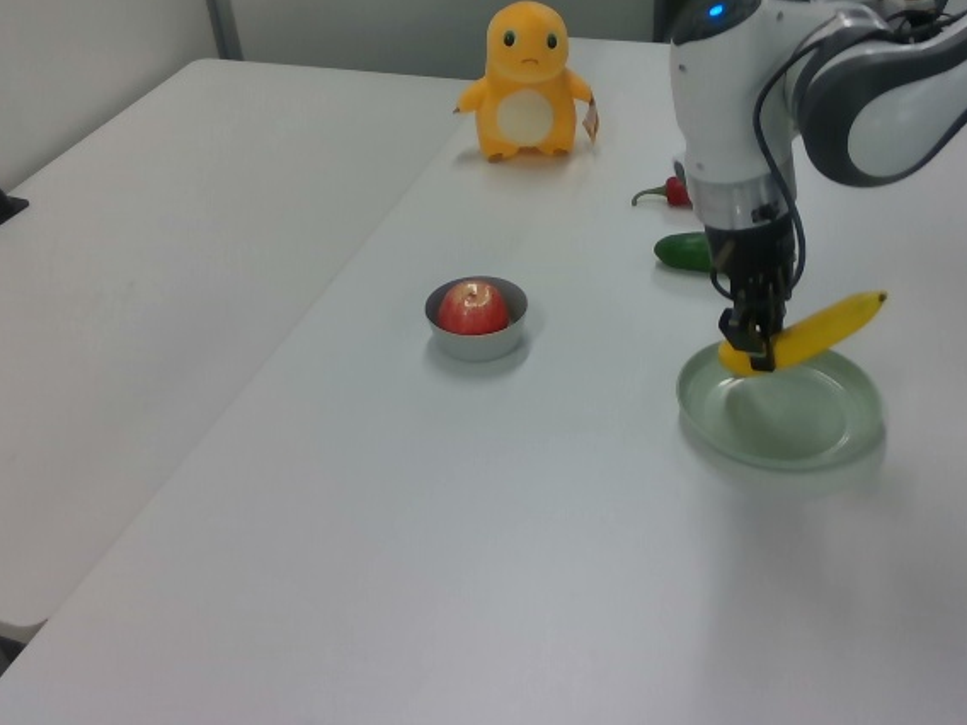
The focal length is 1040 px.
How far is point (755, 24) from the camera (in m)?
0.781
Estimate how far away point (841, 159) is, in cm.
74.7
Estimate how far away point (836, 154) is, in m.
0.747
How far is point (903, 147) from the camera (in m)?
0.733
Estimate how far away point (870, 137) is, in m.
0.728
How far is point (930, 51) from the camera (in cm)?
72.0
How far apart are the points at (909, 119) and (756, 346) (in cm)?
27.7
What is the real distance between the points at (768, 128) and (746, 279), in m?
0.147
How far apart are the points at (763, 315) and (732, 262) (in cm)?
7.6
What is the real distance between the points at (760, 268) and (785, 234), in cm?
3.6
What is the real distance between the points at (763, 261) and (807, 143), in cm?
15.8
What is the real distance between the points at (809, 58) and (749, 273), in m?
0.200
